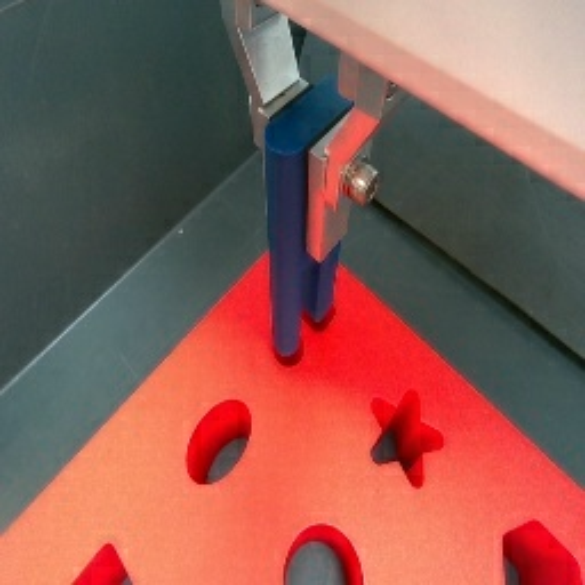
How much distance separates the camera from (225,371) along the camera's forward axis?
19.7 centimetres

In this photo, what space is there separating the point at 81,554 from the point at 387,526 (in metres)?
0.139

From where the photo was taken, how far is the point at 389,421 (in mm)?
198

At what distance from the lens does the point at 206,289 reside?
0.280 meters

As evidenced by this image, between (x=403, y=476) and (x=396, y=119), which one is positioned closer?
(x=403, y=476)

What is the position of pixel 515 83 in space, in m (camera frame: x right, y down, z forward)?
(0.040, -0.027, 0.061)

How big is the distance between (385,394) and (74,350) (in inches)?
8.57

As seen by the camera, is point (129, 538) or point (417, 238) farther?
point (417, 238)

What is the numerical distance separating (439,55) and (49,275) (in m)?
0.266

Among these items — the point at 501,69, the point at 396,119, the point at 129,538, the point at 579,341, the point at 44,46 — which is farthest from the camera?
the point at 396,119

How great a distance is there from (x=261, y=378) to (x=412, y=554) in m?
0.095

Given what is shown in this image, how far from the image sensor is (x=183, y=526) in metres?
0.163

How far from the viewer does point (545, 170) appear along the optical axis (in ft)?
0.205

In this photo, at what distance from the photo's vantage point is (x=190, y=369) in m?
0.197

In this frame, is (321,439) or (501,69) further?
(321,439)

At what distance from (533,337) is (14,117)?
0.362 metres

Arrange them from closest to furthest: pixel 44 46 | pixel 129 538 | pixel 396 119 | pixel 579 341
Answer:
pixel 129 538 → pixel 44 46 → pixel 579 341 → pixel 396 119

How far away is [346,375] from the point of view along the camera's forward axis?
195 mm

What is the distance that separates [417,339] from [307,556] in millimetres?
111

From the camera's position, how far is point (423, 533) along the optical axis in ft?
0.530

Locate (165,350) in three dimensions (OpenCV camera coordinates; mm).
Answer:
(-87, 32, 257)

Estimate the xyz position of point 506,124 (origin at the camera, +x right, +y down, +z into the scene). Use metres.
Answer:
(0.039, -0.022, 0.063)

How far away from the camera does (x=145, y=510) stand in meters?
0.167
